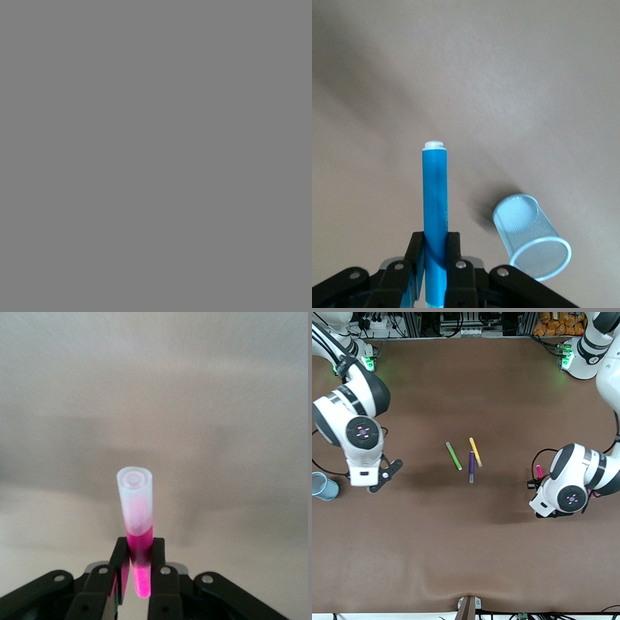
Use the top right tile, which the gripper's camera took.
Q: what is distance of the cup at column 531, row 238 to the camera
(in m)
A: Looks like 0.324 metres.
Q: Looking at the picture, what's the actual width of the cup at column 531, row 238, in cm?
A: Best guess: 7.5 centimetres.
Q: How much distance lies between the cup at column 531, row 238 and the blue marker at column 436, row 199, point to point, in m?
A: The distance is about 0.225 metres.
